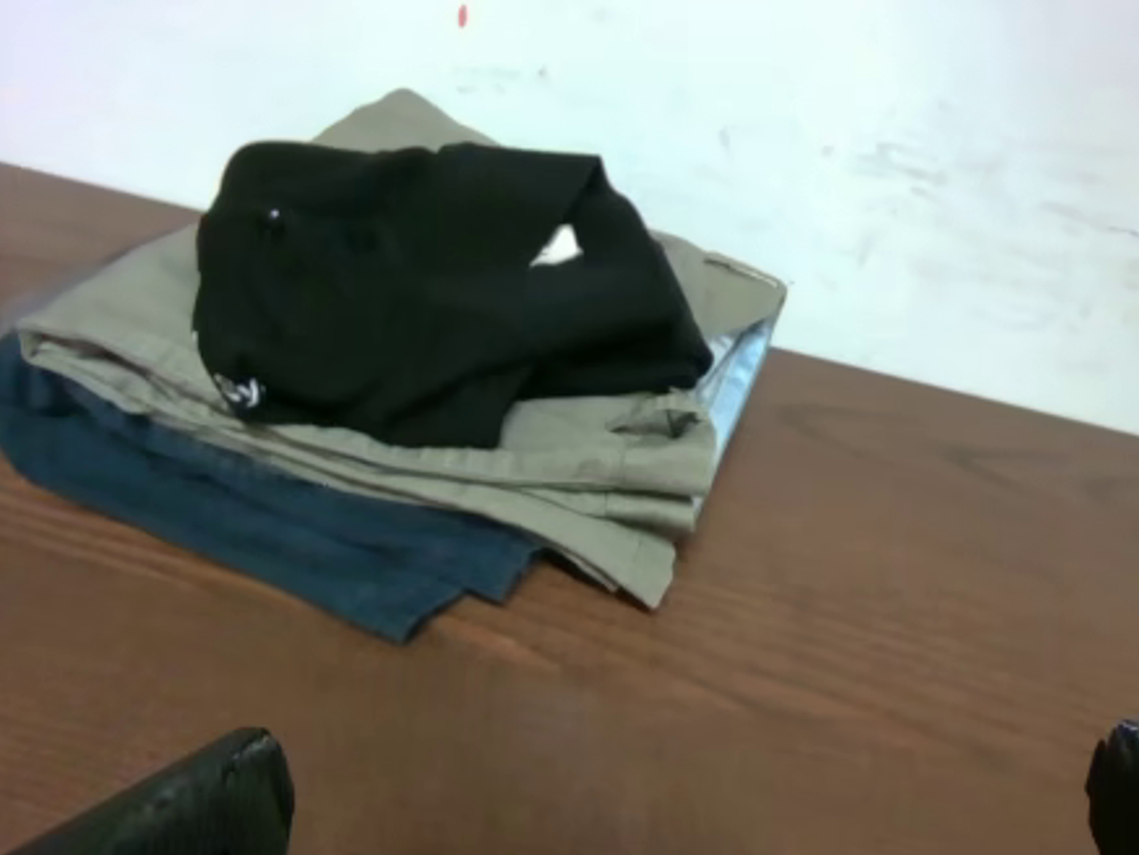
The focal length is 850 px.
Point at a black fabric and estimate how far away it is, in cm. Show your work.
Pixel: (384, 321)
Edges: (199, 295), (681, 295)
Apparent size = 681 − 199 = 482 px
Real size ≈ 20.1 cm
Distance = focal length × real size ÷ apparent size = 850 × 20.1 ÷ 482 = 35.4 cm
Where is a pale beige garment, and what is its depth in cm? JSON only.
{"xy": [592, 478], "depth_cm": 33.6}
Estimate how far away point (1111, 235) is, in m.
0.542
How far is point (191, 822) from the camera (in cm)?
7.7
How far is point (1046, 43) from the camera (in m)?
0.487
